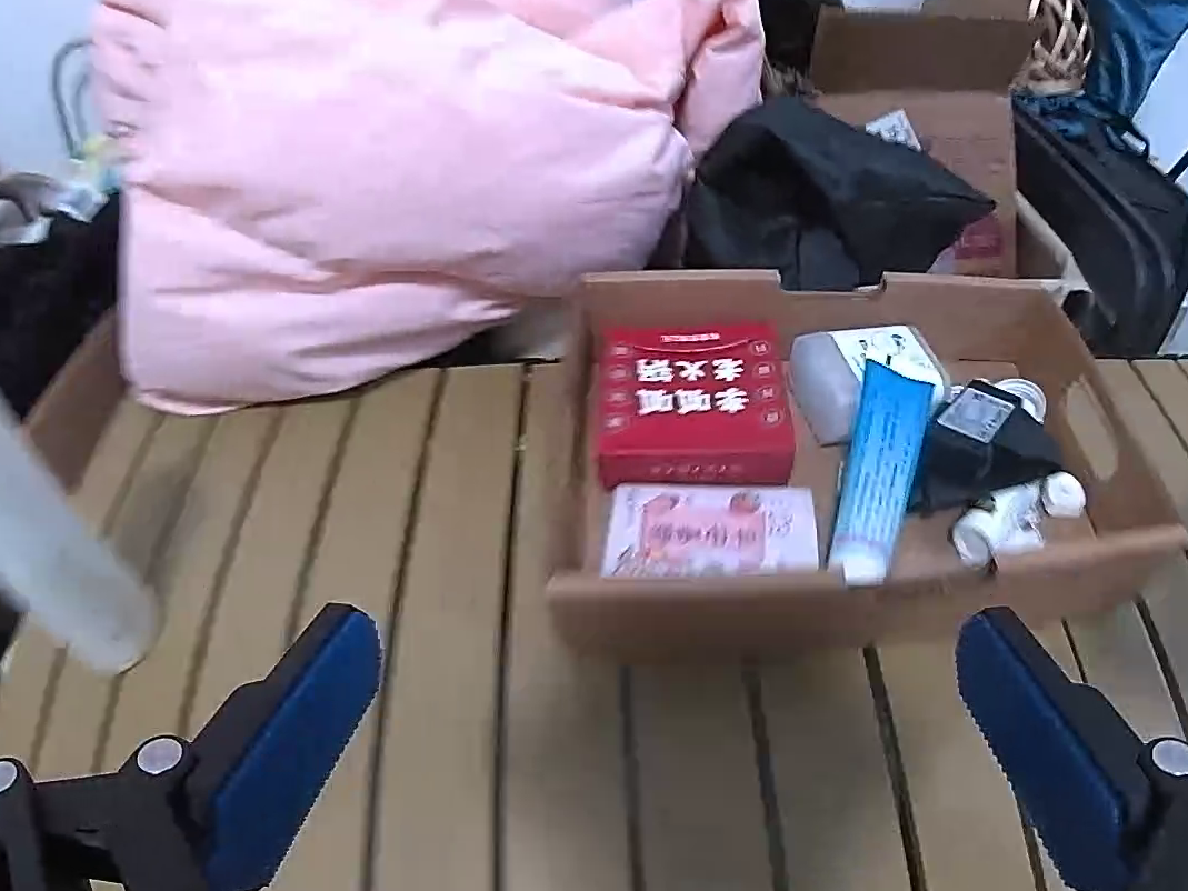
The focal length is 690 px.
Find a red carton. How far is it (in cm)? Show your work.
Pixel: (696, 404)
Edge pixels: (596, 407), (789, 403)
Size in the image = √((789 - 596)² + (407 - 403)²) = 193 px
True size ≈ 10.2 cm
Distance from the camera = focal length · true size / size in the image = 690 · 10.2 / 193 = 36.5 cm
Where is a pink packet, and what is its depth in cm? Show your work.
Pixel: (712, 529)
Edge pixels: (607, 531), (817, 531)
Size in the image = 817 - 607 = 210 px
True size ≈ 10.1 cm
Distance from the camera = focal length · true size / size in the image = 690 · 10.1 / 210 = 33.2 cm
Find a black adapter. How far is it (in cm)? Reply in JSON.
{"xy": [977, 434], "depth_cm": 33.2}
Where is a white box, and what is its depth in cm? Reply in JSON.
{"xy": [838, 368], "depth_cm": 36.4}
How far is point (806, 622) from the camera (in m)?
0.270
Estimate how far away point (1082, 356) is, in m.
0.351
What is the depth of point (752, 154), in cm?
41.7
